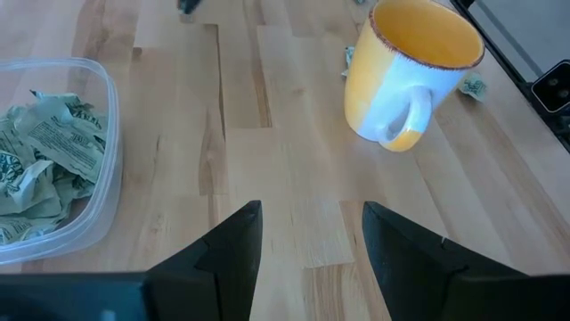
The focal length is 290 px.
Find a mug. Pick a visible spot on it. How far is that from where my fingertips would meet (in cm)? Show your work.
Where the fingertips would meet: at (314, 213), depth ≈ 11.0 cm
Mug: at (420, 45), depth ≈ 25.0 cm
Forward = object depth - fingertip depth = 25.0 - 11.0 = 14.0 cm
Right of the fingertips ≈ 10.6 cm
Down from the fingertips ≈ -12.1 cm
Straight-line distance = √(forward² + right² + down²) = √(14.0² + 10.6² + (-12.1)²) = 21.3 cm
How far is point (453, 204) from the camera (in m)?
0.254
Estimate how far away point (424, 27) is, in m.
0.239
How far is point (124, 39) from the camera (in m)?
0.300
